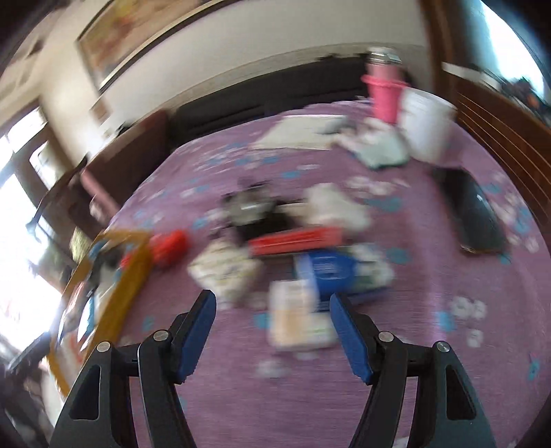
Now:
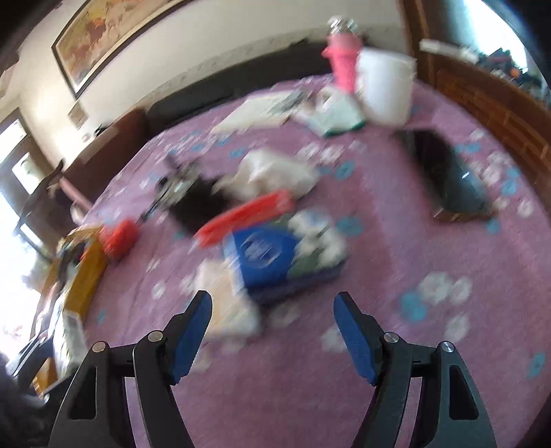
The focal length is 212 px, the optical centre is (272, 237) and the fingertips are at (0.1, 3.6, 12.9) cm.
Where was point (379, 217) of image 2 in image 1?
[420, 248]
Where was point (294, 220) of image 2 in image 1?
[354, 247]
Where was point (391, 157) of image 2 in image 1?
[430, 195]
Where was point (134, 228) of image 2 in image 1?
[186, 238]
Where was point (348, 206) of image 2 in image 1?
[395, 237]
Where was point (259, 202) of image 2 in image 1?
[322, 228]
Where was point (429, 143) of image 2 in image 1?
[460, 184]
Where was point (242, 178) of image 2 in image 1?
[309, 207]
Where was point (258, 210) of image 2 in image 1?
[322, 235]
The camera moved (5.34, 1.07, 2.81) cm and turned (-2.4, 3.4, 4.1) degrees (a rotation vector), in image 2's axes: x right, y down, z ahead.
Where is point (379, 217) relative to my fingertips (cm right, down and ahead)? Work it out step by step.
In image 1: (420, 248)
Lens distortion: too large to triangulate
Depth by eye ~ 16.4 cm
Right of the camera ~ 9.1 cm
Down from the camera ~ -1.7 cm
Offset = (right, down, depth) - fingertips = (9.1, -1.7, 16.4) - (0.1, 3.6, 12.9) = (9.0, -5.3, 3.5) cm
Between the fingers? no
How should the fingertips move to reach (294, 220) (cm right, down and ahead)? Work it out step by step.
In image 1: (354, 247)
Lens distortion: too large to triangulate
Depth by eye ~ 15.2 cm
Right of the camera = (x - centre x) * depth / focal length = (294 - 272) * 15.2 / 212 = 1.6 cm
Down from the camera = (y - centre y) * depth / focal length = (220 - 237) * 15.2 / 212 = -1.2 cm
Offset = (right, down, depth) - fingertips = (1.6, -1.2, 15.2) - (0.1, 3.6, 12.9) = (1.5, -4.8, 2.3) cm
Between the fingers? no
